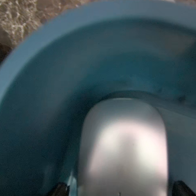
shift to point the gripper at the silver-white mouse at pixel (x=123, y=146): right: 0.2 centimeters / up: 3.7 centimeters
